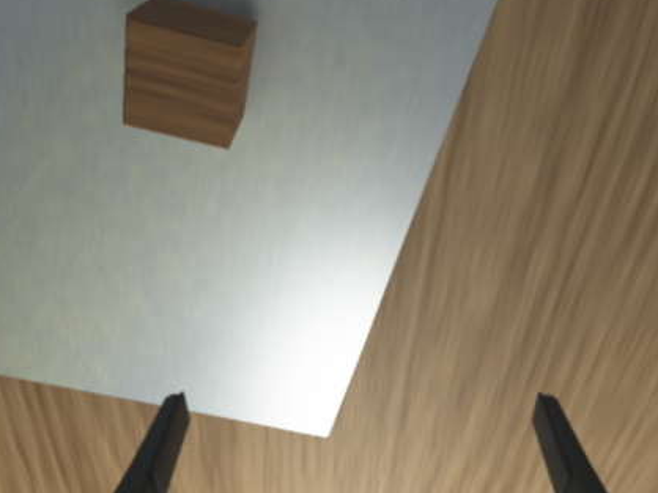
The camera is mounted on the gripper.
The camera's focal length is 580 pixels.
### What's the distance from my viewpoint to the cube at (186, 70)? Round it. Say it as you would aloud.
Seven inches

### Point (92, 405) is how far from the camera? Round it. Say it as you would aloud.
Twelve inches

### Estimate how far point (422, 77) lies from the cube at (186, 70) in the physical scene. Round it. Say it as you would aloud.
Three inches

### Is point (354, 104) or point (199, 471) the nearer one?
Point (354, 104)

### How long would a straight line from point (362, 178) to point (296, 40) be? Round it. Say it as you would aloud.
Two inches

